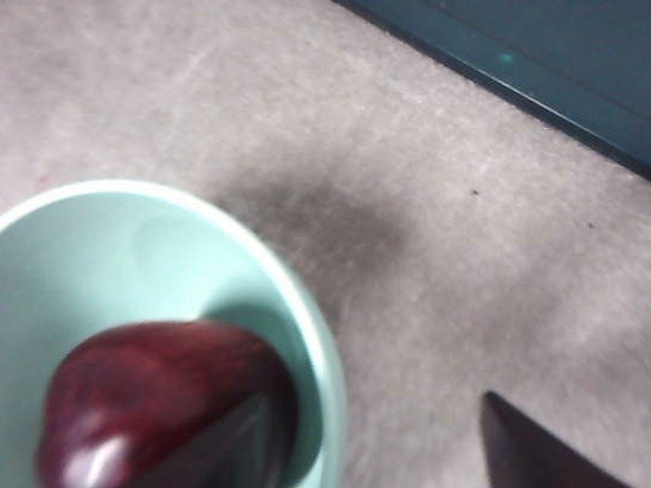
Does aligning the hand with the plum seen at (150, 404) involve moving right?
No
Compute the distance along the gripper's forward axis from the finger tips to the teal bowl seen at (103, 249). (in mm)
43 millimeters
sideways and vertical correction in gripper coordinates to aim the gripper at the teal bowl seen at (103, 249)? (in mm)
Left 78 millimeters; up 26 millimeters
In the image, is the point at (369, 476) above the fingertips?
No
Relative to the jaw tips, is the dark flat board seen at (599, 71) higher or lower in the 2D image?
Higher
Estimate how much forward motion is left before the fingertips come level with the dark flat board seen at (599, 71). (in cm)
6.0 centimeters
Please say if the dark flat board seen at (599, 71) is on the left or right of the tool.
Right
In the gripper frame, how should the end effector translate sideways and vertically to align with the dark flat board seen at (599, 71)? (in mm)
Right 64 millimeters; up 73 millimeters
